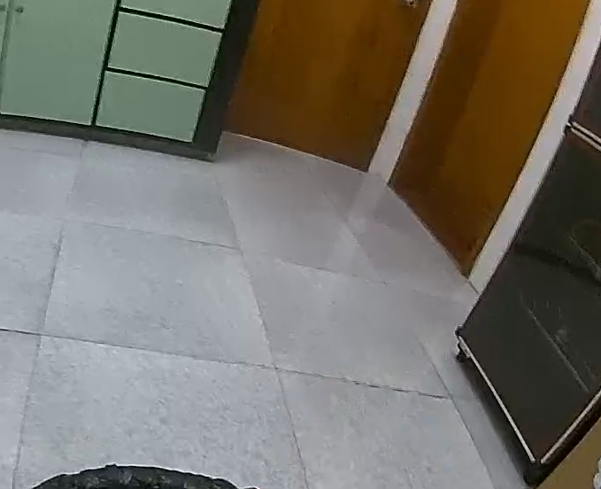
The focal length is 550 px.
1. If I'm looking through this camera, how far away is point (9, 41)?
About 1.64 meters.
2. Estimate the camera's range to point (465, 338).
Roughly 1.45 meters from the viewpoint.
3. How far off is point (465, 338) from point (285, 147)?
~1.56 meters
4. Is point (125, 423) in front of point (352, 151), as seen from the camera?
Yes
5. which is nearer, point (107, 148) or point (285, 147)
Point (107, 148) is closer.
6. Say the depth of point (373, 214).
That's 2.30 meters.
